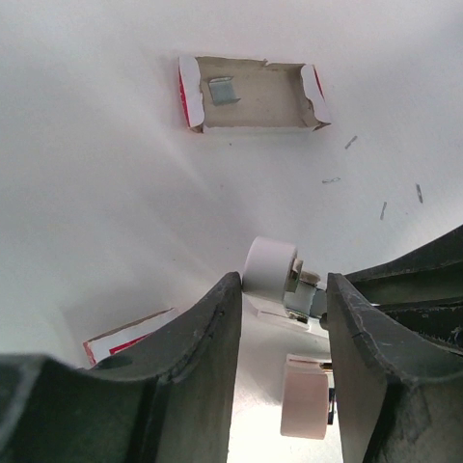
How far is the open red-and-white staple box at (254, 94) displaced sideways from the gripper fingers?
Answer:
1.7 centimeters left.
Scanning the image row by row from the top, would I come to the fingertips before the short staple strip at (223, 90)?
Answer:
No.
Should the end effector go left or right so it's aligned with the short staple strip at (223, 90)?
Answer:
Left.
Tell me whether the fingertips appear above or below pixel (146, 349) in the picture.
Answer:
Above.
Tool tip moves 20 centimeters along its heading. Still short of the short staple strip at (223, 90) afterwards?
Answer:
No.
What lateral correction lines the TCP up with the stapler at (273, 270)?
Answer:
0.4 centimeters left.
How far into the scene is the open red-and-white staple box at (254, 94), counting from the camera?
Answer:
22.8 centimeters.
